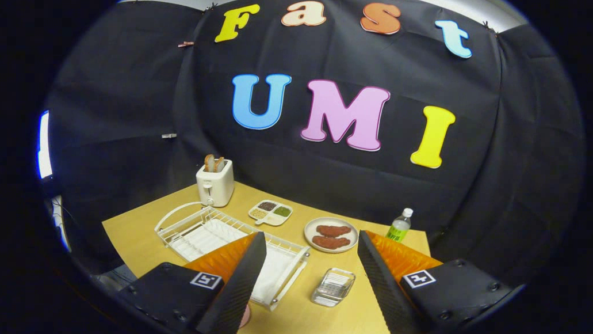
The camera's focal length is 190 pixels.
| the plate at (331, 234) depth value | 62 centimeters |
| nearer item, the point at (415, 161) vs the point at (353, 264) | the point at (353, 264) |
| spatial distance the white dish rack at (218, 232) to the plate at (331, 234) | 39 centimeters |
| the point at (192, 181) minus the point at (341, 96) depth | 41 centimeters |
